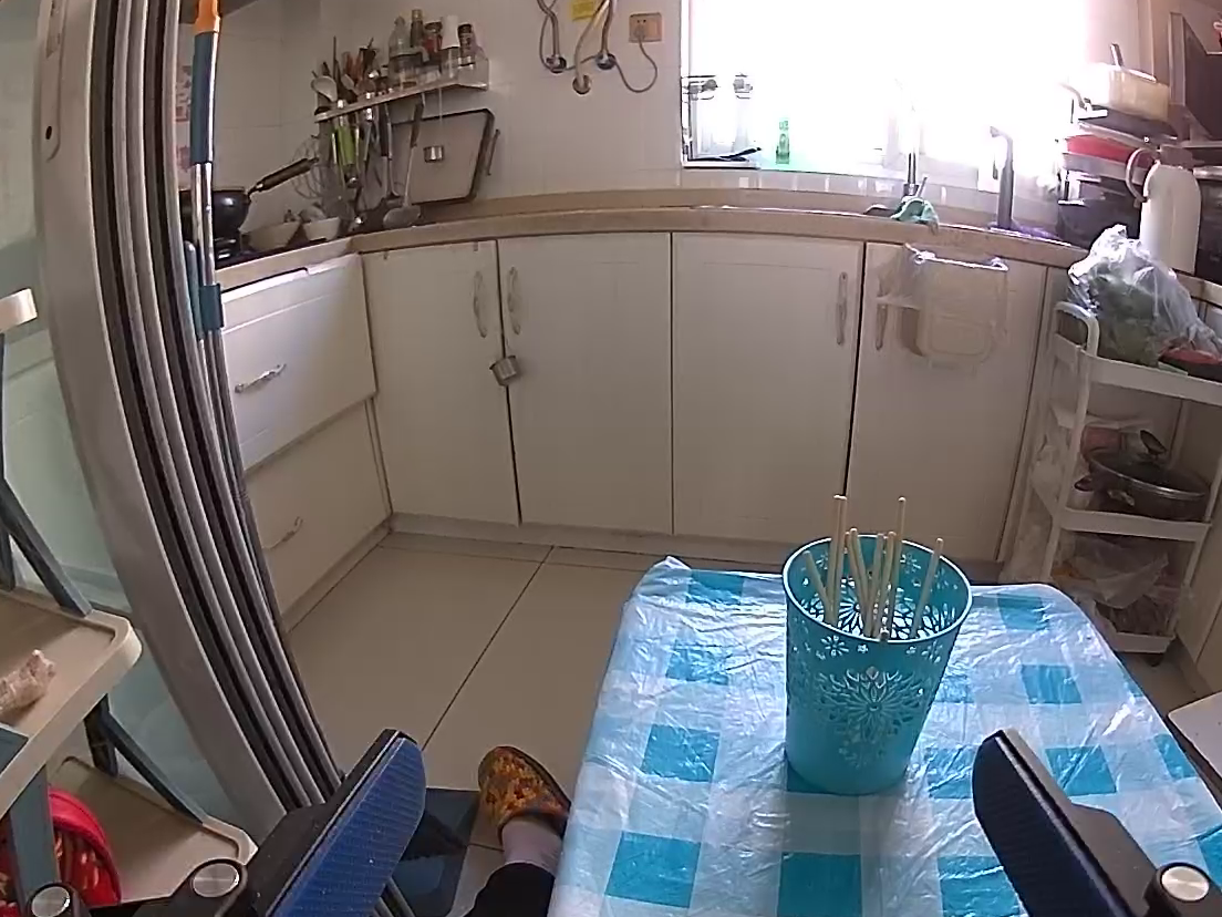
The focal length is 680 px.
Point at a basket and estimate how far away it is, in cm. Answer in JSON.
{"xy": [856, 697], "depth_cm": 41.8}
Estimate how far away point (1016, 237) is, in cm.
109.4
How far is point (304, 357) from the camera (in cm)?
117.0
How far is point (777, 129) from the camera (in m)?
1.564
